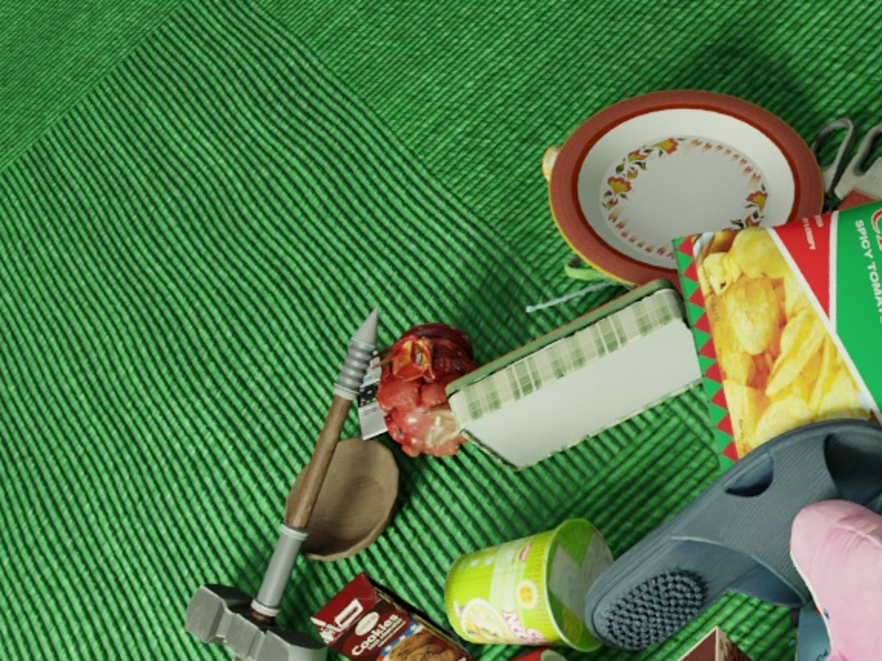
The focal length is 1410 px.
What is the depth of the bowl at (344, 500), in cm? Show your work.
Edges: (377, 440), (333, 560)
Real span ≈ 11.2 cm
Span in pixels = √((377 - 333)² + (560 - 440)²) = 128 px
Distance from the camera = focal length × real span / span in pixels = 1410 × 11.2 / 128 = 123.4 cm
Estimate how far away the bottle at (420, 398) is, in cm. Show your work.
Edges: (426, 323), (426, 454)
Real span ≈ 11.2 cm
Span in pixels = 454 - 323 = 131 px
Distance from the camera = focal length × real span / span in pixels = 1410 × 11.2 / 131 = 120.5 cm
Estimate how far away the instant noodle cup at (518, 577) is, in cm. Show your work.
Edges: (451, 566), (610, 565)
Real span ≈ 12.1 cm
Span in pixels = √((610 - 451)² + (566 - 565)²) = 159 px
Distance from the camera = focal length × real span / span in pixels = 1410 × 12.1 / 159 = 107.3 cm
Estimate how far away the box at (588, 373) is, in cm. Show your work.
Edges: (461, 429), (685, 321)
Real span ≈ 20.0 cm
Span in pixels = √((685 - 461)² + (429 - 321)²) = 249 px
Distance from the camera = focal length × real span / span in pixels = 1410 × 20.0 / 249 = 113.3 cm
